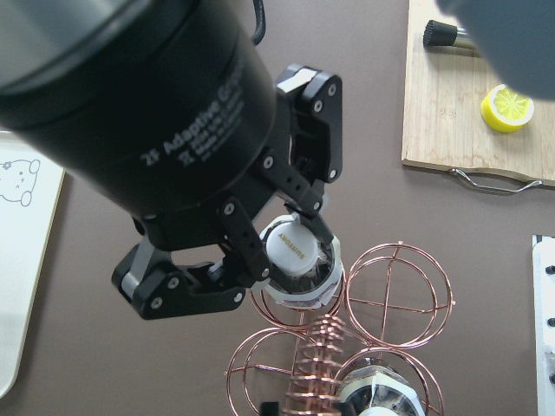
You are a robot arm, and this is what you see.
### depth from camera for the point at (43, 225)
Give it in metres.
0.471 m.

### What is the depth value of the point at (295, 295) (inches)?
11.6 in.

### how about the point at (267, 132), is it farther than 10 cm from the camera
Yep.

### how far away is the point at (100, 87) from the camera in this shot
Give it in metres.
0.103 m.

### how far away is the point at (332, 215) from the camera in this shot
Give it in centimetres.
48.9 cm.

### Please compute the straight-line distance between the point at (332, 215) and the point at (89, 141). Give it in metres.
0.395 m.

